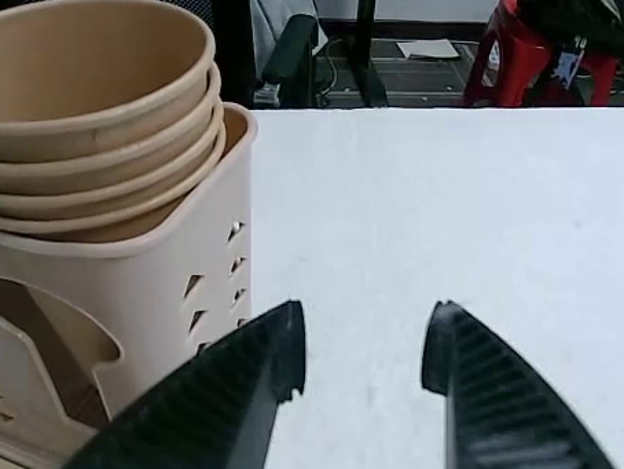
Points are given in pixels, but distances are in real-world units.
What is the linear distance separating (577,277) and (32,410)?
293 millimetres

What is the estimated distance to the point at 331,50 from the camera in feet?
6.818

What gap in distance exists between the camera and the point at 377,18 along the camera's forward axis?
2066 mm

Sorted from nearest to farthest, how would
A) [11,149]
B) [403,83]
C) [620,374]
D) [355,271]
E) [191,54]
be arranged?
[11,149]
[191,54]
[620,374]
[355,271]
[403,83]

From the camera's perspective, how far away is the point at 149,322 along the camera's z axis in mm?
172

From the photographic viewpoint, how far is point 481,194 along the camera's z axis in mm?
416

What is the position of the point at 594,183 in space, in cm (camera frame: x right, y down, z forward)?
(20.0, -3.6, 43.0)

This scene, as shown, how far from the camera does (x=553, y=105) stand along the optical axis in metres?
1.421

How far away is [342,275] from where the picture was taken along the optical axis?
358mm

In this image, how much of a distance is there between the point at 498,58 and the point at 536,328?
1.403 metres

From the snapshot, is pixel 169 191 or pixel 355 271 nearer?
pixel 169 191

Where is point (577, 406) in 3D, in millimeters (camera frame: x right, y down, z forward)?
(130, 84, 298)

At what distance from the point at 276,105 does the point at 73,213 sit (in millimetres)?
604

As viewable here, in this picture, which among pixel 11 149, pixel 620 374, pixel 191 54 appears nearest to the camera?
pixel 11 149

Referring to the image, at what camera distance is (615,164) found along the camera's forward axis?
44.8 cm

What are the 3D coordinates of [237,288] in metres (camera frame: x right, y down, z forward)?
(-0.026, 0.019, 0.217)

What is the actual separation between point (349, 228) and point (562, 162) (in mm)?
178

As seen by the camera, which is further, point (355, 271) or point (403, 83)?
point (403, 83)

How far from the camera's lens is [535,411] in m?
0.094

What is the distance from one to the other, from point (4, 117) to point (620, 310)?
0.317m

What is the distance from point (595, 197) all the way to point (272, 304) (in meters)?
0.240

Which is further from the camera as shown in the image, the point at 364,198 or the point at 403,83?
the point at 403,83

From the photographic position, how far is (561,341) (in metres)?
0.327
